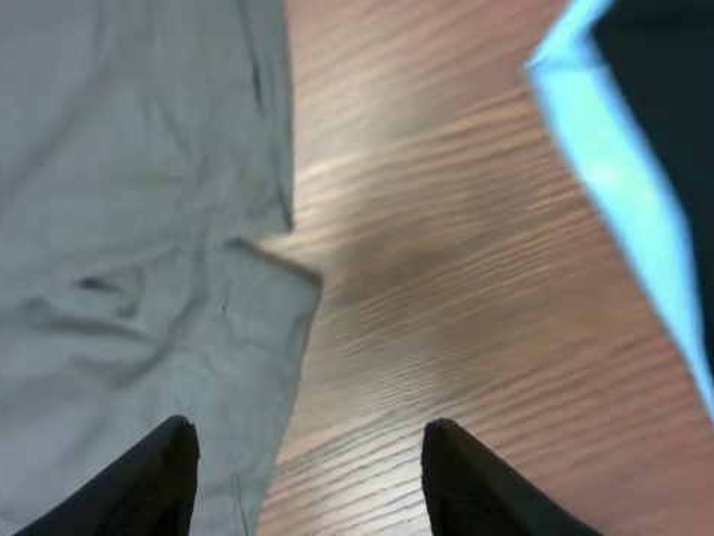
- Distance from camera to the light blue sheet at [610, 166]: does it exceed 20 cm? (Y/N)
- Y
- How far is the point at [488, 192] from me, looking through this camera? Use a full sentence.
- The point at [488, 192] appears at a camera distance of 29.7 cm.
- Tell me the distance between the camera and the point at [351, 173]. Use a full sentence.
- The camera sees the point at [351, 173] at a depth of 29.4 cm.
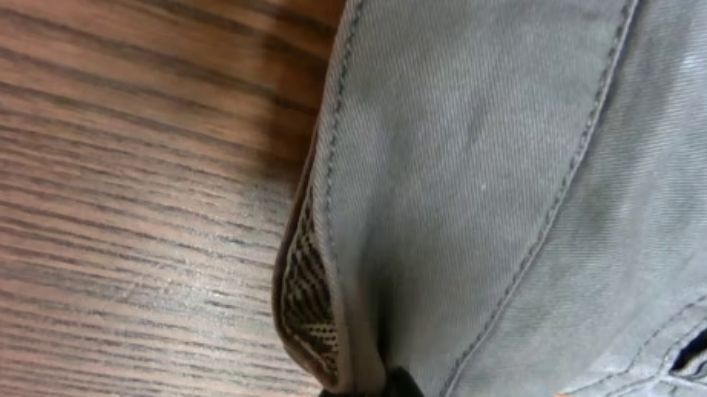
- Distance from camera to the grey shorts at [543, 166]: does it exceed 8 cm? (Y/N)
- Y
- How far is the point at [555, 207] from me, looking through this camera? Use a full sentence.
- The point at [555, 207] appears at a camera distance of 11.4 cm.
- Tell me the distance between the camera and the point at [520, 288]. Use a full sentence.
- The camera sees the point at [520, 288] at a depth of 12.2 cm.
